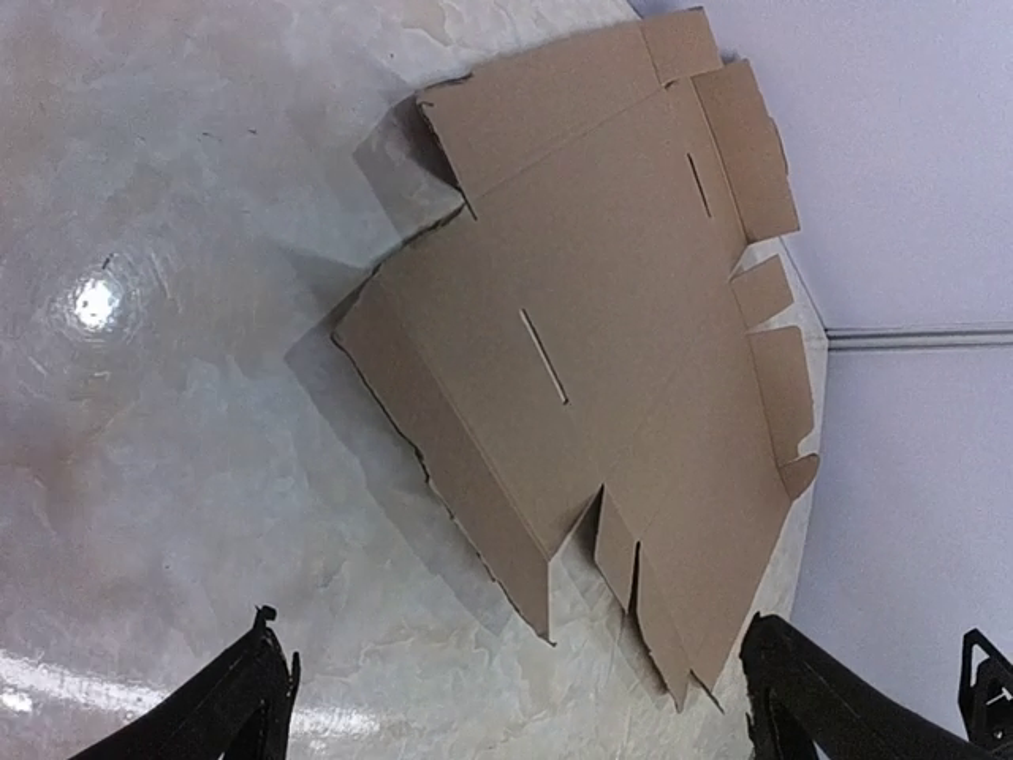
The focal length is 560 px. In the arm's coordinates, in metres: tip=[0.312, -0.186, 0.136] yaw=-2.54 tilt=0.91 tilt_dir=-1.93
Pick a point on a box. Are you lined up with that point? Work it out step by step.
Box: at (564, 349)
Spot straight below the gripper: (255, 532)
Error right in the picture: about 0.174 m
Error up in the picture: about 0.071 m
Picture right, in the arm's axes = (cos(yaw), sin(yaw)) = (cos(-2.54), sin(-2.54)) = (-0.824, -0.566)
Picture up, in the arm's axes = (-sin(yaw), cos(yaw)) = (0.566, -0.824)
Move = error right * picture right + error up * picture up = 0.174 * (-0.824, -0.566) + 0.071 * (0.566, -0.824) = (-0.103, -0.157) m
Goal = tip + move = (0.312, -0.186) + (-0.103, -0.157) = (0.209, -0.343) m
Length of the move = sqrt((-0.103)^2 + (-0.157)^2) = 0.188 m
Lined up (within 0.02 m)? 0.188 >= 0.02, so no
